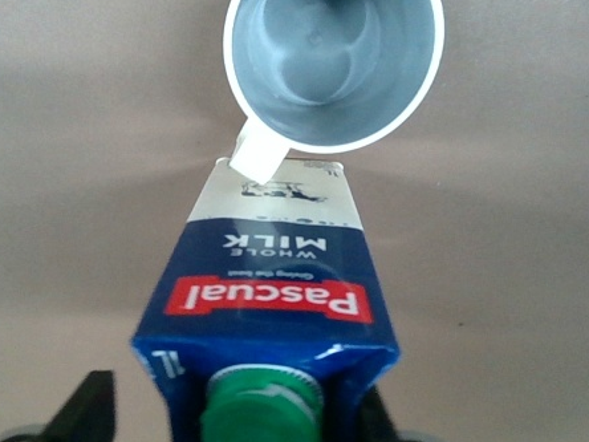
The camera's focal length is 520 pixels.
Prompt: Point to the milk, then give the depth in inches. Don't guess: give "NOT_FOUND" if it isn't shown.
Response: (272, 292), 5.6 inches

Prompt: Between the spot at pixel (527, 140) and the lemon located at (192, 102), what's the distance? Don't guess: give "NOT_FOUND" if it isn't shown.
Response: NOT_FOUND

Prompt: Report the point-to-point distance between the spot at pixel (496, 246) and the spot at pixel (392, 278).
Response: 2.6 inches

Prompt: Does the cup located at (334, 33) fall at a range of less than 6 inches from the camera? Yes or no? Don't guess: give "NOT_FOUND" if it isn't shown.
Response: No

